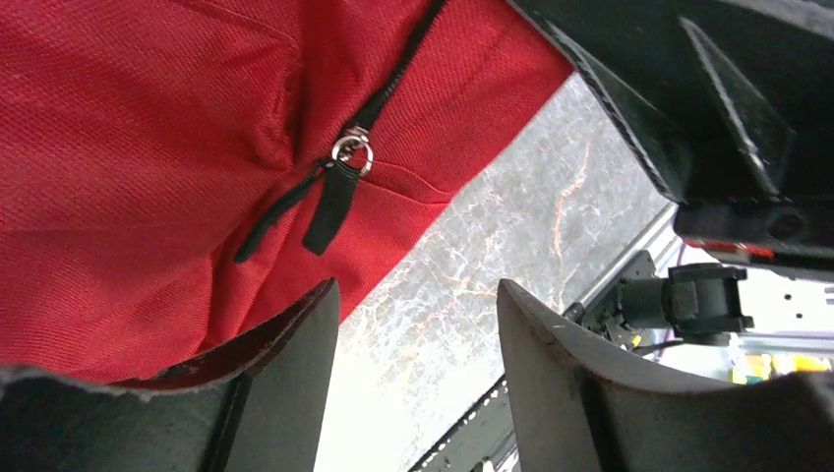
I want a half-size crop that excludes the part of the bag located at (181, 102). Which half do I discard, left or right?
Answer:
left
Which way should the wrist camera pan, left or right, to bring the bag located at (181, 102) to the middle of the image?
Answer:
left
